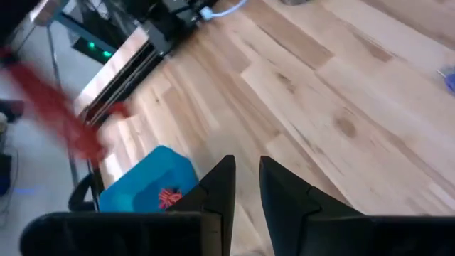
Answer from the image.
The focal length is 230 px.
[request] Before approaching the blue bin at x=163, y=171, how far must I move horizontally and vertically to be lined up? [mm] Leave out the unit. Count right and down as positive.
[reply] (-141, 178)
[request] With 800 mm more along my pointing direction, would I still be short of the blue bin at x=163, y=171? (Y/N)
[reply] N.
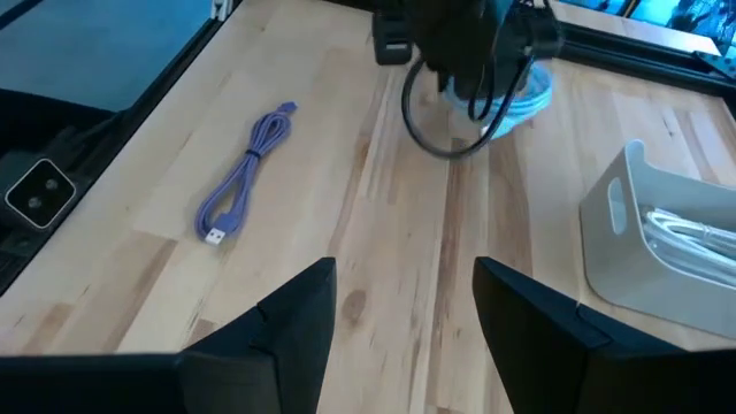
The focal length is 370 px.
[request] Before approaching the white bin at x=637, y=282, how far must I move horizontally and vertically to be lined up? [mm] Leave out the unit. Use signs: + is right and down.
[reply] (199, 104)
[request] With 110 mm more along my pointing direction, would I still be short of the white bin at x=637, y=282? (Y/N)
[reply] Y.
